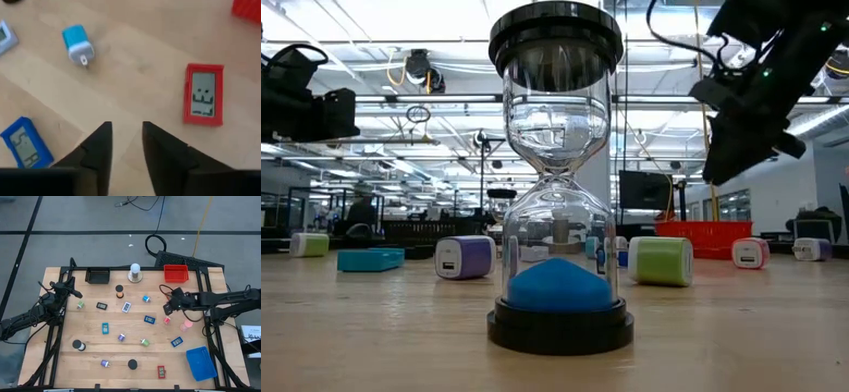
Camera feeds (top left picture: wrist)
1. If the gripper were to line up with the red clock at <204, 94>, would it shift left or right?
right
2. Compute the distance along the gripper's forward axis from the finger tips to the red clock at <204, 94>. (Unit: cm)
8.7
